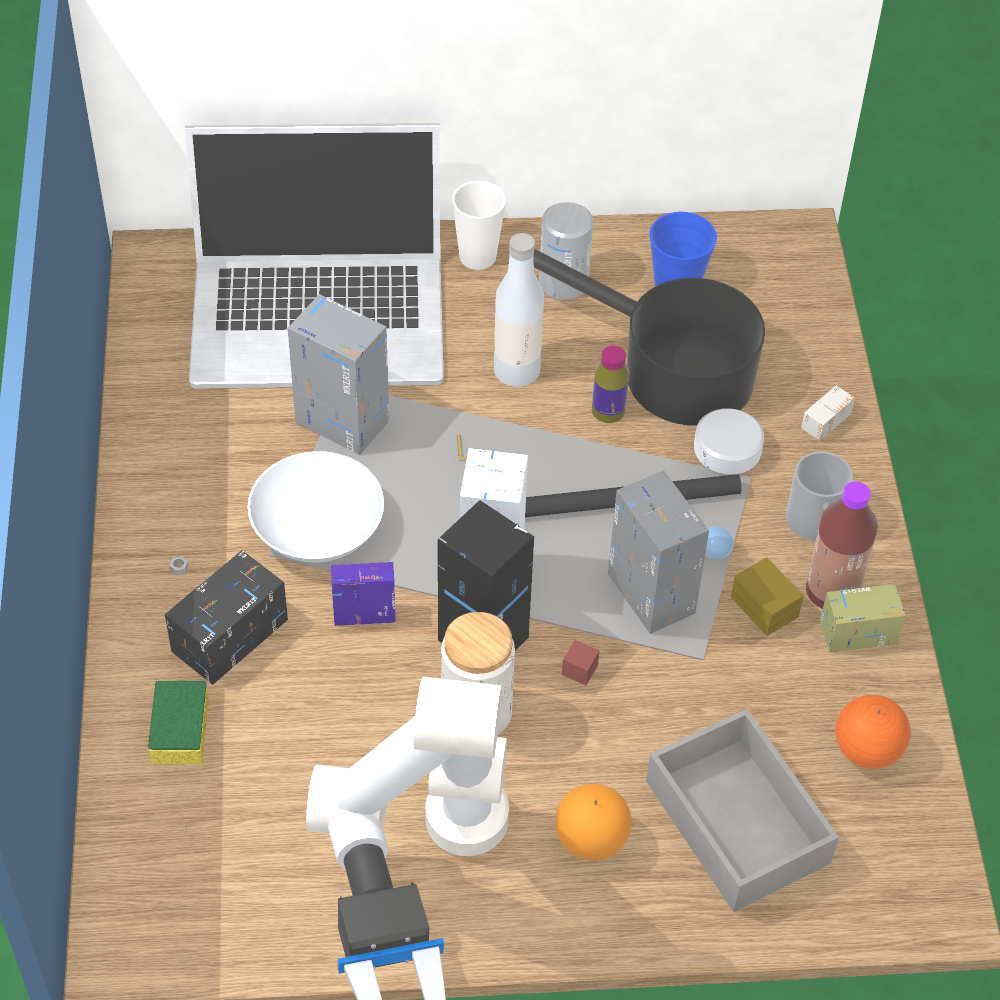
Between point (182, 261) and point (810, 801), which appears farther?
point (182, 261)

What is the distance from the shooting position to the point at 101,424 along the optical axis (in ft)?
8.784

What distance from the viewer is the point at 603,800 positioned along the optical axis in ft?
7.461

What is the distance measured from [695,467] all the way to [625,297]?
236mm

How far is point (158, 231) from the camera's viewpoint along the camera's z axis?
2888 millimetres

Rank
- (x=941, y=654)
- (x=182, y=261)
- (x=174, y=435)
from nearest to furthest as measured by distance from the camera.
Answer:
1. (x=174, y=435)
2. (x=182, y=261)
3. (x=941, y=654)

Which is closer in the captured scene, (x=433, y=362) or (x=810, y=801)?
(x=810, y=801)

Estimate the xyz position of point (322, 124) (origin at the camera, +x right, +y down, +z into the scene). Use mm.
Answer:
(-227, -481, 2729)

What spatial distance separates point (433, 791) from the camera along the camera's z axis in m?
2.229

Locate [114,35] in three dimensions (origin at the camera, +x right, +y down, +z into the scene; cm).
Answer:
(-47.5, -57.3, 262.6)

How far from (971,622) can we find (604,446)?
4.028 feet

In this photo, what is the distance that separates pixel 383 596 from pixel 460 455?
268 millimetres

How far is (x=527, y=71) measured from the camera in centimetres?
271.5

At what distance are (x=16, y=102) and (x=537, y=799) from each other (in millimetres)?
2575

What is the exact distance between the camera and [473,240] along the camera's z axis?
2806 mm

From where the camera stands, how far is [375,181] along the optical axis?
9.104 feet

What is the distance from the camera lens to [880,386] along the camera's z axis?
398.1 centimetres
